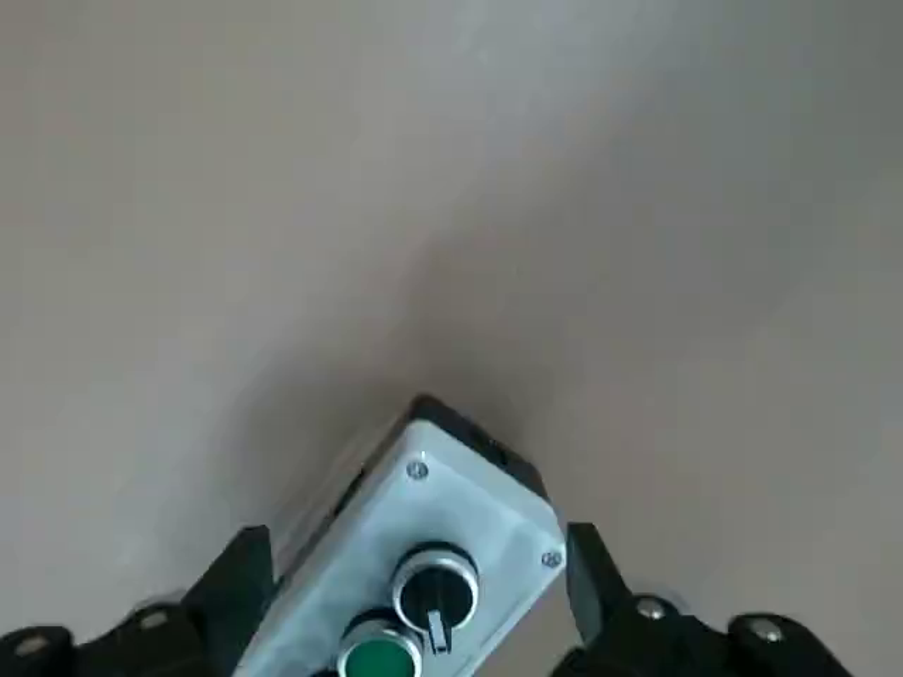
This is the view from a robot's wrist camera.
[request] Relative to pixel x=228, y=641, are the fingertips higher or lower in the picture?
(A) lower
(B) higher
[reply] (B)
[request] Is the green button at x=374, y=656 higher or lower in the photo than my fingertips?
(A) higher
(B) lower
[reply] (B)
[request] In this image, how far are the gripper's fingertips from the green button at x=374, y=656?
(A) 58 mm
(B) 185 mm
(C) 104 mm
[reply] (A)
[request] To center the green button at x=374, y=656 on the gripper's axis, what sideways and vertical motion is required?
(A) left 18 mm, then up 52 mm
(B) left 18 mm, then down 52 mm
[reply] (B)
